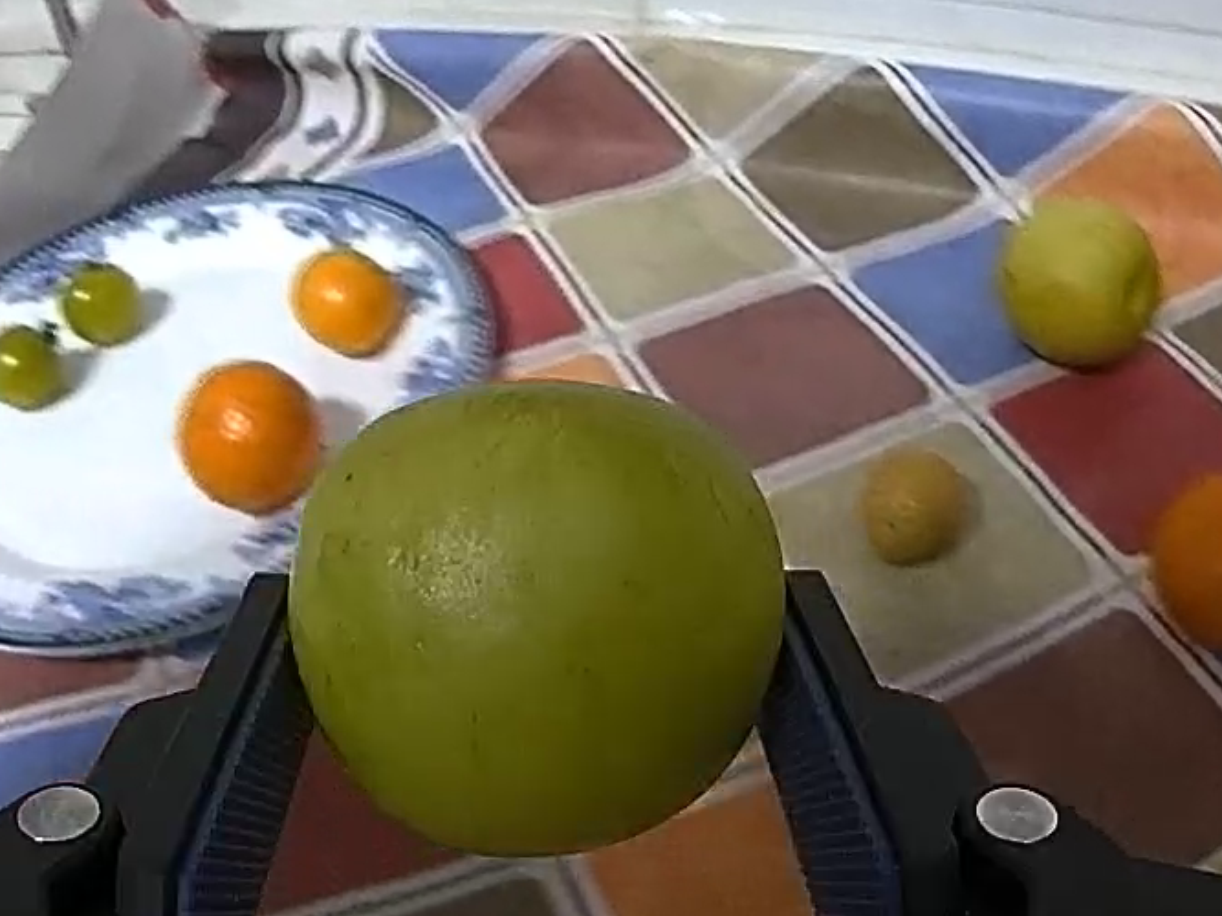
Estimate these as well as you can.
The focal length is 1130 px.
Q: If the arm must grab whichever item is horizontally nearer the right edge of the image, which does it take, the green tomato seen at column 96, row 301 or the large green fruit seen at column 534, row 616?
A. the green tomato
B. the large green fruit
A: B.
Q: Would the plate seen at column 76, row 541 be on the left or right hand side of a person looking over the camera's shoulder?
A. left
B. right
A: A.
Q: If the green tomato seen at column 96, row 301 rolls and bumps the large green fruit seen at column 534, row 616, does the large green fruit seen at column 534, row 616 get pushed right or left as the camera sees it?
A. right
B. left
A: A.
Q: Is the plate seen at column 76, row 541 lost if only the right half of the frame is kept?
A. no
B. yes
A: B.
